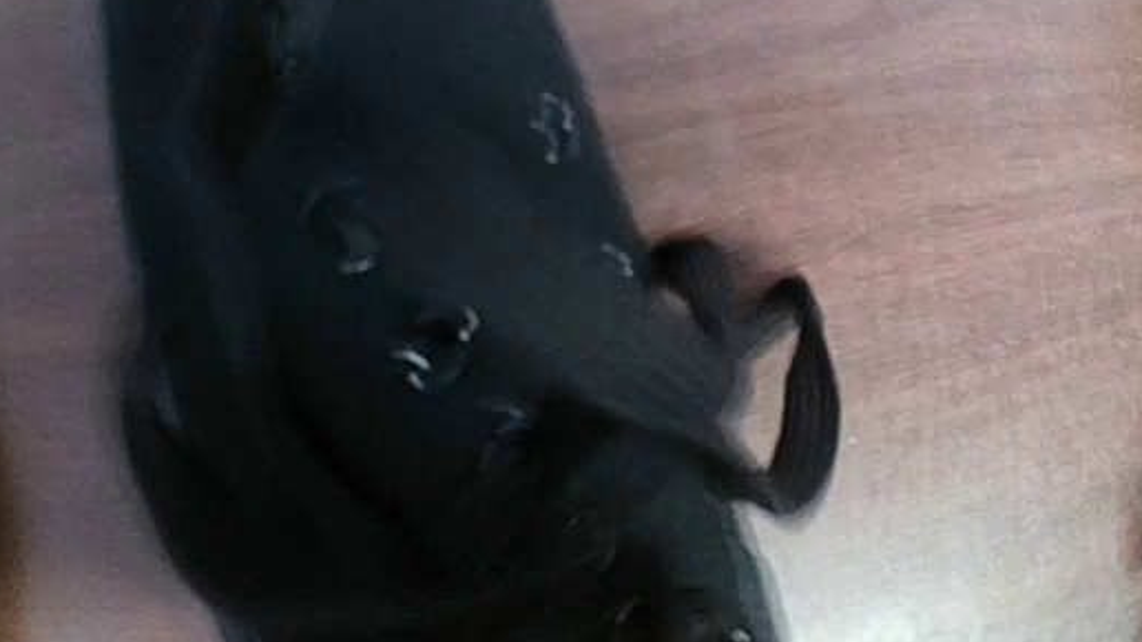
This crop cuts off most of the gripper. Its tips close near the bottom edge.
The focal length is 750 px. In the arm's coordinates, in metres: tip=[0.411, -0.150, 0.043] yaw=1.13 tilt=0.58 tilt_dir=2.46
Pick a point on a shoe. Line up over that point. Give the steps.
Shoe: at (443, 477)
Going straight down, the gripper lands at: (506, 556)
Error right in the picture ≈ -0.012 m
Error up in the picture ≈ 0.018 m
Picture right, in the arm's axes = (cos(yaw), sin(yaw)) = (cos(1.13), sin(1.13)) = (0.427, 0.904)
Picture up, in the arm's axes = (-sin(yaw), cos(yaw)) = (-0.904, 0.427)
Move = error right · picture right + error up · picture up = -0.012 · (0.427, 0.904) + 0.018 · (-0.904, 0.427) = (-0.021, -0.003) m
Target = tip + move = (0.411, -0.150) + (-0.021, -0.003) = (0.390, -0.153) m
Distance to move = √((-0.021)² + (-0.003)²) = 0.021 m
Lined up already (within 0.02 m)? 0.021 ≥ 0.02, so no
